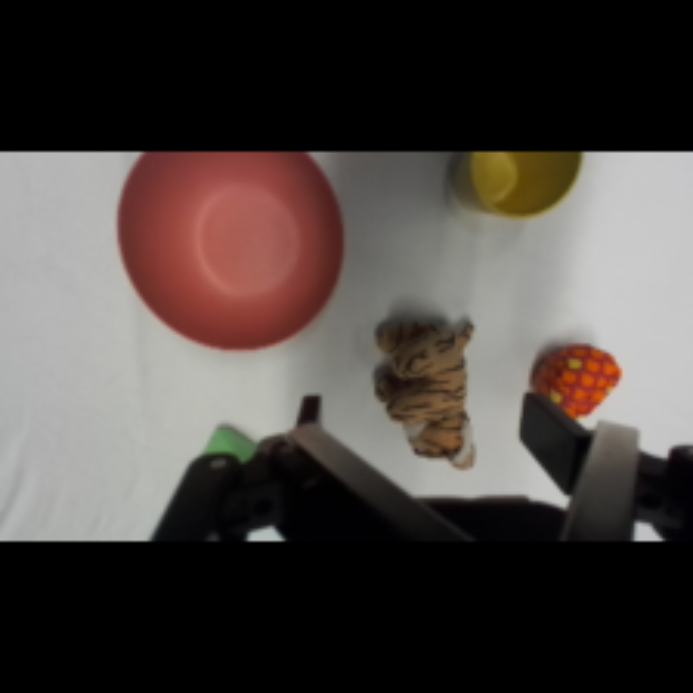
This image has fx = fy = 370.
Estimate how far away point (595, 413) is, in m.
0.383
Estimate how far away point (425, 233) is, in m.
0.341
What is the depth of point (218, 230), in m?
0.335
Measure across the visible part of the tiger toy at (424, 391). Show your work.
Physical size ~ 13.3 cm
Endpoints: (422, 313), (426, 455)
Size in pixels = sqrt((426 - 422)**2 + (455 - 313)**2) = 142 px
